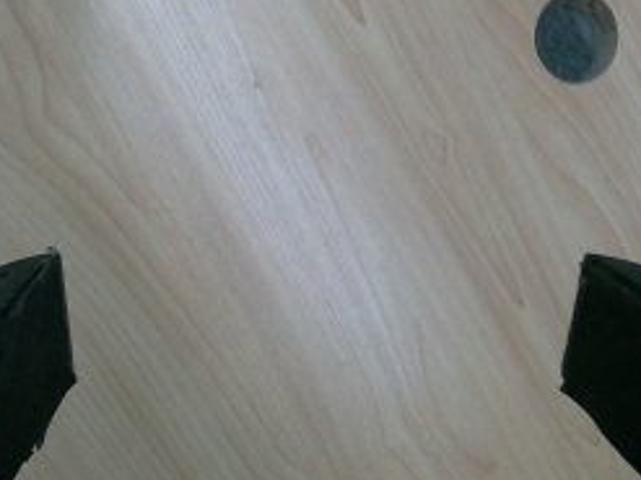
Prompt: How far from the camera would you say the spot at pixel (216, 252) is?
Response: 28.2 cm

Prompt: How far from the camera would you say the spot at pixel (266, 312) is?
Response: 29.1 cm

Prompt: How far from the camera would you say the spot at pixel (491, 115) is?
Response: 31.2 cm

Prompt: How far from the camera would you say the spot at pixel (595, 195) is?
Response: 33.1 cm

Prompt: How far from the camera would you say the spot at pixel (3, 76) is?
Response: 25.0 cm

